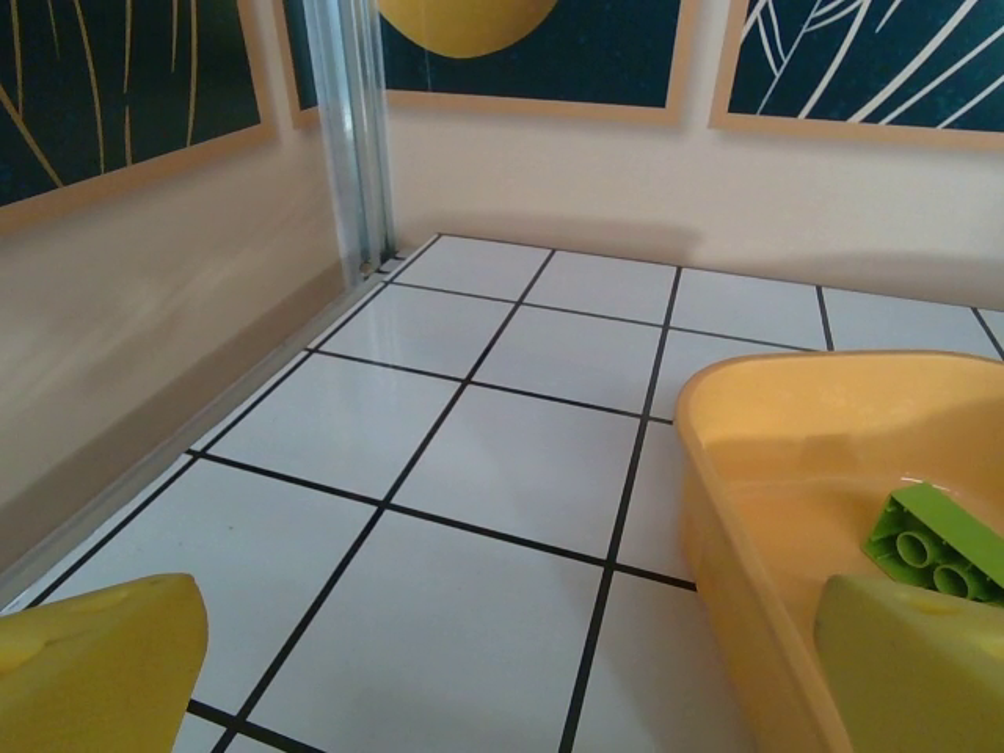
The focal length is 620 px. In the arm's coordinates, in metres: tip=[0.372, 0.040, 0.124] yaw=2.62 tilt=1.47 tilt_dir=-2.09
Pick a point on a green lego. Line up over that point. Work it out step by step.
Green lego: at (929, 545)
Going straight down, the gripper lands: below the image
Offset right in the image ≈ 0.153 m
Offset up in the image ≈ 0.095 m
Image right, in the arm's axes = (cos(yaw), sin(yaw)) = (cos(2.62), sin(2.62)) = (-0.867, 0.498)
Image up, in the arm's axes = (-sin(yaw), cos(yaw)) = (-0.498, -0.867)
Move = offset right × image right + offset up × image up = 0.153 × (-0.867, 0.498) + 0.095 × (-0.498, -0.867) = (-0.180, -0.006) m
New position = tip + move = (0.372, 0.040) + (-0.180, -0.006) = (0.192, 0.034) m
Distance to move = √((-0.180)² + (-0.006)²) = 0.180 m
Lined up before moving (within 0.02 m)? 0.180 ≥ 0.02, so no
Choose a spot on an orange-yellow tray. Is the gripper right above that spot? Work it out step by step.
Orange-yellow tray: at (800, 443)
Going straight down, the gripper lands: below the image
Offset right in the image ≈ 0.129 m
Offset up in the image ≈ 0.151 m
Image right, in the arm's axes = (cos(yaw), sin(yaw)) = (cos(2.62), sin(2.62)) = (-0.867, 0.498)
Image up, in the arm's axes = (-sin(yaw), cos(yaw)) = (-0.498, -0.867)
Move = offset right × image right + offset up × image up = 0.129 × (-0.867, 0.498) + 0.151 × (-0.498, -0.867) = (-0.187, -0.067) m
New position = tip + move = (0.372, 0.040) + (-0.187, -0.067) = (0.185, -0.027) m
Distance to move = √((-0.187)² + (-0.067)²) = 0.199 m
Lined up (within 0.02 m)? 0.199 ≥ 0.02, so no
